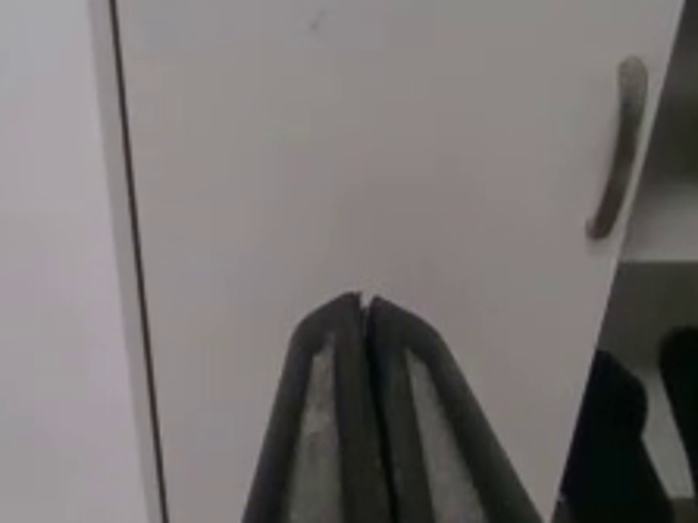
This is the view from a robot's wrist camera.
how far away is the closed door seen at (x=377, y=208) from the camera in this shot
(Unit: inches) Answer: 18.8 inches
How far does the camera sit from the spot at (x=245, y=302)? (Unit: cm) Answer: 49.4 centimeters
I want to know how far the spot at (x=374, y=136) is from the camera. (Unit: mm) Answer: 456 millimeters
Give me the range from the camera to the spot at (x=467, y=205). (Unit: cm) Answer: 48.2 centimeters
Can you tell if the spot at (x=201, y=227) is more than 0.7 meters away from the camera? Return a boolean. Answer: false
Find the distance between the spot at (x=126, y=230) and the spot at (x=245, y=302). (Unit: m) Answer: 0.070 meters
